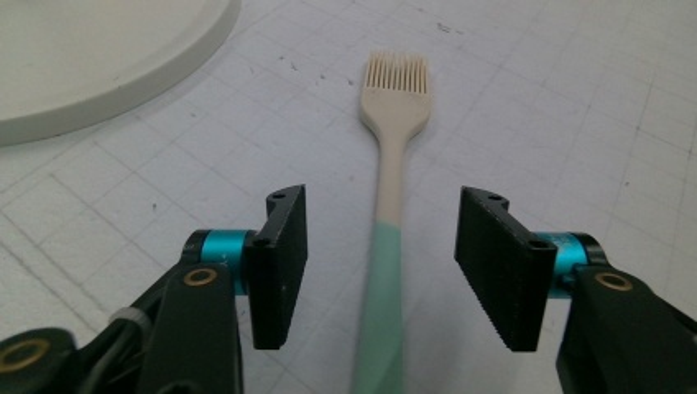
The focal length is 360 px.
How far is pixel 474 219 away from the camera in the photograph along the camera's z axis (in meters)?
0.091

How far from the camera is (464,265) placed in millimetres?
97

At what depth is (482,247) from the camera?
87 millimetres

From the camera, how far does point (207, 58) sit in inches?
7.15

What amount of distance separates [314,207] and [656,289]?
131 mm

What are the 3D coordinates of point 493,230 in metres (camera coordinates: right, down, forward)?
(0.033, 0.008, 0.082)

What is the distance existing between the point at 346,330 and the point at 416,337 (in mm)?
23

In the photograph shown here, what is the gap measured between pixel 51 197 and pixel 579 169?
0.219 meters

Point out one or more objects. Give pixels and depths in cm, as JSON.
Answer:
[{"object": "cream bristles", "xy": [396, 76], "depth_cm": 18.1}, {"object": "green handle", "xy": [380, 320], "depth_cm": 11.7}]

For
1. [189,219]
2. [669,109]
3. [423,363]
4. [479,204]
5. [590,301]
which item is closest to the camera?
[590,301]

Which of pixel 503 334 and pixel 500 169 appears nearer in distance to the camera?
pixel 503 334

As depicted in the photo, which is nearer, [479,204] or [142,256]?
[479,204]

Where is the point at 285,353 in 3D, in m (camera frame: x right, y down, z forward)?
(-0.020, 0.049, 0.112)

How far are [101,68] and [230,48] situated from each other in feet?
0.199

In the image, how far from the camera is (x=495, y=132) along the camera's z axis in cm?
16.8

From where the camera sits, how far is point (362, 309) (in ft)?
0.395

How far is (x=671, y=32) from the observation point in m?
0.225

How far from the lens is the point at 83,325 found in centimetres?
11.2
